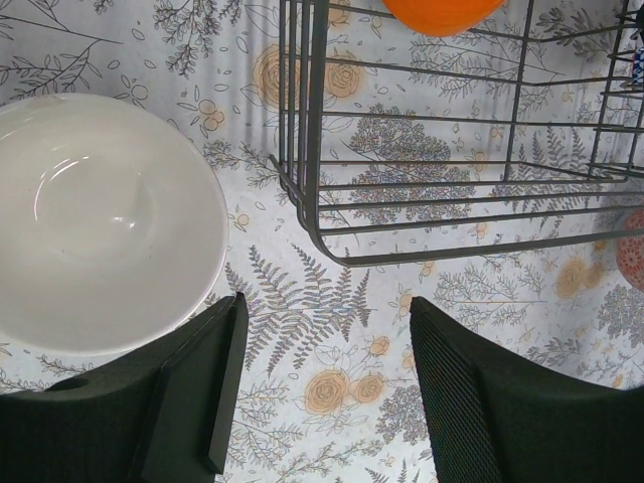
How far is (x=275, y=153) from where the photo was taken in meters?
0.282

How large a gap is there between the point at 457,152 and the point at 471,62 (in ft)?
0.222

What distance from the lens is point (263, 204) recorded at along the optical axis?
0.286m

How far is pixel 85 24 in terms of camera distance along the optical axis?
0.730 feet

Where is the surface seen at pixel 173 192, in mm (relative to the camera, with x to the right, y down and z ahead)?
(-83, -27, 244)

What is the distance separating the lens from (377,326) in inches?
13.91

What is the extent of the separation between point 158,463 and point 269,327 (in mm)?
237

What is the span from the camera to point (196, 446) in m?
0.095

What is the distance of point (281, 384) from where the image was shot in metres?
0.328

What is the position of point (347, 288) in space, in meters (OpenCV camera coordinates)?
(0.020, 0.036, 0.331)

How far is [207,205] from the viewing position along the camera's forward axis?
0.218 m

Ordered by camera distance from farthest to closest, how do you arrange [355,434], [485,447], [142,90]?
[355,434] → [142,90] → [485,447]

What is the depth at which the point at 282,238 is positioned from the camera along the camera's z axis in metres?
0.298

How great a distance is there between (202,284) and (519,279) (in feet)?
1.051

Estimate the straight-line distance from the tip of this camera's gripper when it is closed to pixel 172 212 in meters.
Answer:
0.136

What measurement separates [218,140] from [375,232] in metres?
0.135

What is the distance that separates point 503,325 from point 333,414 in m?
0.192

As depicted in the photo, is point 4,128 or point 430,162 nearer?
point 4,128

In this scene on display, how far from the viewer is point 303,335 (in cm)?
32.5

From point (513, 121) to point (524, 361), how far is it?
0.326 meters

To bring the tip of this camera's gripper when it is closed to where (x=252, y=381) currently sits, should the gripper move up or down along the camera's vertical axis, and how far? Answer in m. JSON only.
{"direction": "down", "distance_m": 0.082}

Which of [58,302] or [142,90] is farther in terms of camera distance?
[142,90]

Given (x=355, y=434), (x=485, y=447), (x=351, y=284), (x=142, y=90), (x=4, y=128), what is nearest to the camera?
(x=485, y=447)

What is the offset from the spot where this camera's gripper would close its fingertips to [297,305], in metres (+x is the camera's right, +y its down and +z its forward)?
(-0.019, 0.026, 0.167)

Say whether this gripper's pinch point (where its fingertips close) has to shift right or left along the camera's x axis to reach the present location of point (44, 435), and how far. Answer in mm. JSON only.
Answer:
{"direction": "left", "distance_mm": 33}

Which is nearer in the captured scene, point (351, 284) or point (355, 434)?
point (351, 284)

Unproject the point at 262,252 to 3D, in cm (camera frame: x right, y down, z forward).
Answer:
(-4.0, 0.7, 29.4)
